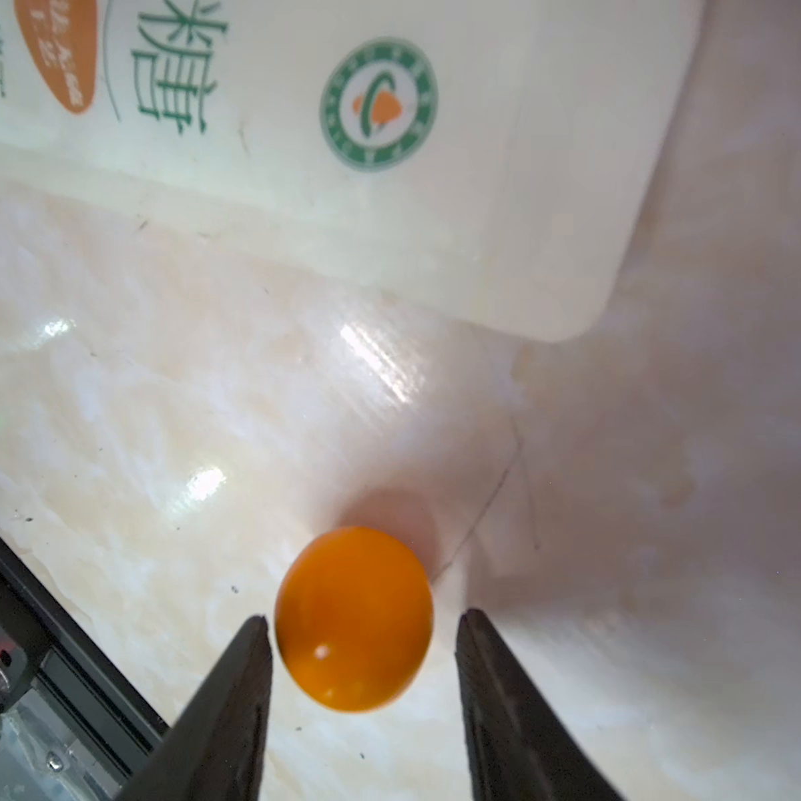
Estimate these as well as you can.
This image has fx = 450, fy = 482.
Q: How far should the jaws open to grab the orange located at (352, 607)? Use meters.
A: Around 0.030 m.
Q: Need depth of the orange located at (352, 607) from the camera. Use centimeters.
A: Around 8.3 cm.
